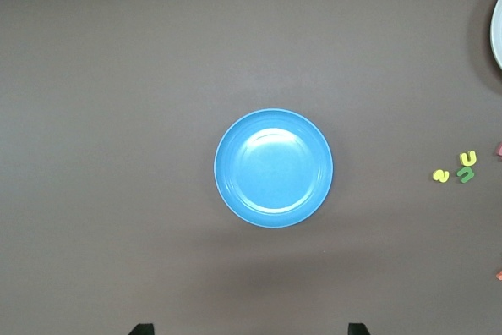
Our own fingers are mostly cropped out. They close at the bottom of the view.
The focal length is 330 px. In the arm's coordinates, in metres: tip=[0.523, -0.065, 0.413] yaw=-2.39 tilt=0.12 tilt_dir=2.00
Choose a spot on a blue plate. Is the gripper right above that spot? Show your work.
Blue plate: pixel (273, 161)
Spot straight below the gripper: (276, 193)
Error right in the picture ≈ -0.005 m
Error up in the picture ≈ 0.056 m
Picture right, in the arm's axes = (cos(yaw), sin(yaw)) = (cos(-2.39), sin(-2.39)) = (-0.731, -0.683)
Picture up, in the arm's axes = (-sin(yaw), cos(yaw)) = (0.683, -0.731)
Move = error right * picture right + error up * picture up = -0.005 * (-0.731, -0.683) + 0.056 * (0.683, -0.731) = (0.042, -0.038) m
Goal = tip + move = (0.523, -0.065) + (0.042, -0.038) = (0.565, -0.103) m
Length of the move = sqrt(0.042^2 + (-0.038)^2) = 0.057 m
Lined up (within 0.02 m)? 0.057 >= 0.02, so no
